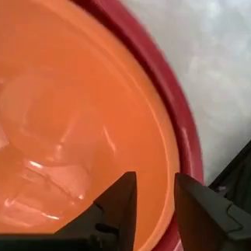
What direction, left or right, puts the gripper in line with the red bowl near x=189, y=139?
right

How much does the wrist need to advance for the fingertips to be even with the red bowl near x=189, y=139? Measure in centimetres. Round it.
approx. 3 cm

